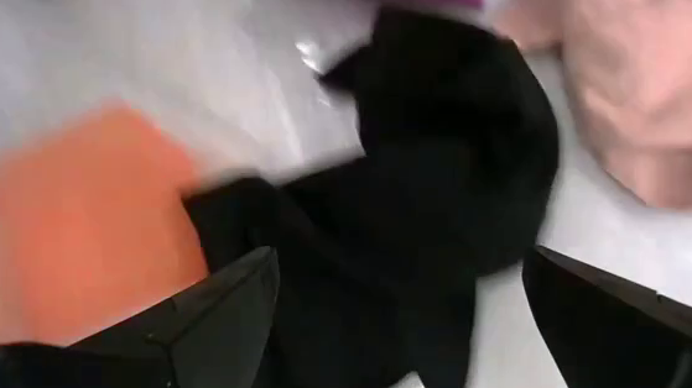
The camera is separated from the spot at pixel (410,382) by 24.7 cm.
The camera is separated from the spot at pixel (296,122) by 31.0 cm.
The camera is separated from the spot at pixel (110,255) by 32.0 cm.
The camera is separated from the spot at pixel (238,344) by 8.2 cm.
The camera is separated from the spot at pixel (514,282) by 26.3 cm.
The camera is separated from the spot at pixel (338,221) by 24.6 cm.
